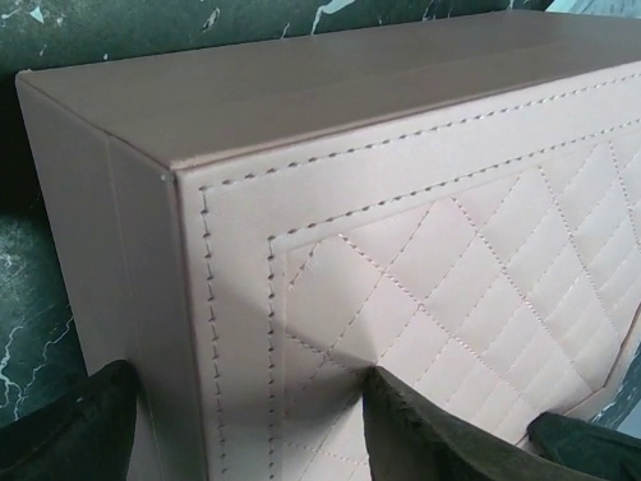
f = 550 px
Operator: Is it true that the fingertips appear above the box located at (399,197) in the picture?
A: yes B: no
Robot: B
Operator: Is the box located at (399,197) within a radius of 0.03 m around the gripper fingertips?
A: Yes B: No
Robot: B
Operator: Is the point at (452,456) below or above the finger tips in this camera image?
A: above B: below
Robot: B
